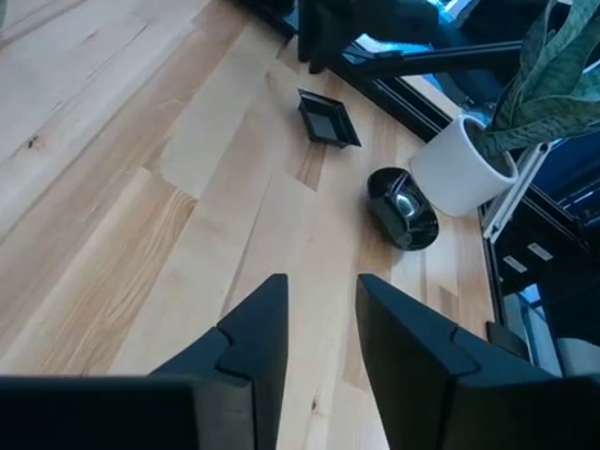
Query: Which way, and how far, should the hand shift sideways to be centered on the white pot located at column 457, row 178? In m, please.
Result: I'd say 0.173 meters right.
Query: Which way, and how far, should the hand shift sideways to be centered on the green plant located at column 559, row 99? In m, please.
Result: I'd say 0.238 meters right.
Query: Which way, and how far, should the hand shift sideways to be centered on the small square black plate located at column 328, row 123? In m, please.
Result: I'd say 0.032 meters right.
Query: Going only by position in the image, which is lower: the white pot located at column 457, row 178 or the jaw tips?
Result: In the image, the jaw tips appear lower than the white pot located at column 457, row 178.
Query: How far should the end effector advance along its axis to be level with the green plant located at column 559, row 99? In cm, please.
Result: It's 29.7 centimeters.
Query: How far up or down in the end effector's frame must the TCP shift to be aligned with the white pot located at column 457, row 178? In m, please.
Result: Move the gripper 0.052 meters down.
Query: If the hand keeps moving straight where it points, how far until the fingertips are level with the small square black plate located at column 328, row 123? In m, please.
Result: 0.343 meters.
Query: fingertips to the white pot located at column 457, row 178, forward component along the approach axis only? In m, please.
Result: 0.344 meters or so.
